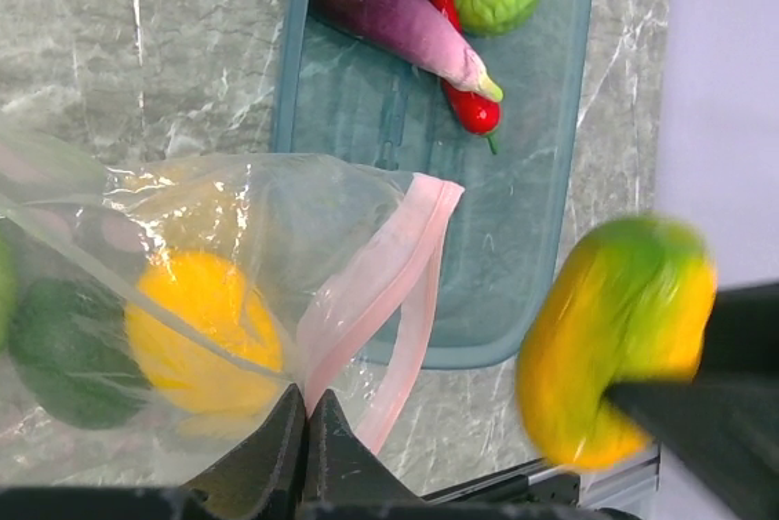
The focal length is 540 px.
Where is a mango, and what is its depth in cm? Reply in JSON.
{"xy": [630, 300], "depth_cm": 18.5}
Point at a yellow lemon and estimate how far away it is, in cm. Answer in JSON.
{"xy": [201, 288], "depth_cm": 26.2}
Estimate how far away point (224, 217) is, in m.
0.345
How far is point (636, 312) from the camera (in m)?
0.184
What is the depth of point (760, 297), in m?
0.219
